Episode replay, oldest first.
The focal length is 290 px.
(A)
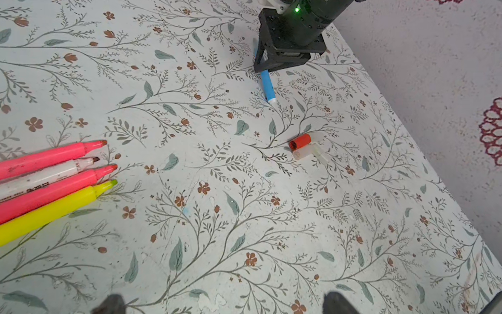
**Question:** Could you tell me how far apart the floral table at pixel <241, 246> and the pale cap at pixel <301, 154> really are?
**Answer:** 179 mm

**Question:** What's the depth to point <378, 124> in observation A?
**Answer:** 642 mm

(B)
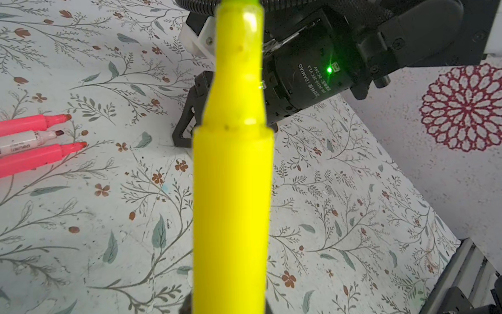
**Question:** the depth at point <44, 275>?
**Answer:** 201 mm

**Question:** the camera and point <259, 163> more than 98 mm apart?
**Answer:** no

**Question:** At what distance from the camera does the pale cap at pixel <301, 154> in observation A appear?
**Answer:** 458 mm

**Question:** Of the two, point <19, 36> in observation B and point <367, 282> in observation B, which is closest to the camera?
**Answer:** point <19, 36> in observation B

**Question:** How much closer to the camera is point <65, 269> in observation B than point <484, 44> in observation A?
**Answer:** 389 mm

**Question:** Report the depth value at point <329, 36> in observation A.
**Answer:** 748 mm

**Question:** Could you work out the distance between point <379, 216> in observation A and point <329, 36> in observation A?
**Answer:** 462 mm

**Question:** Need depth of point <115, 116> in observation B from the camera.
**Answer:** 314 mm

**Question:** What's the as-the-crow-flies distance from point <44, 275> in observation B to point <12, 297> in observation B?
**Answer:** 21 mm

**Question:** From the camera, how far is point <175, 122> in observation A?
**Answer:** 382 mm

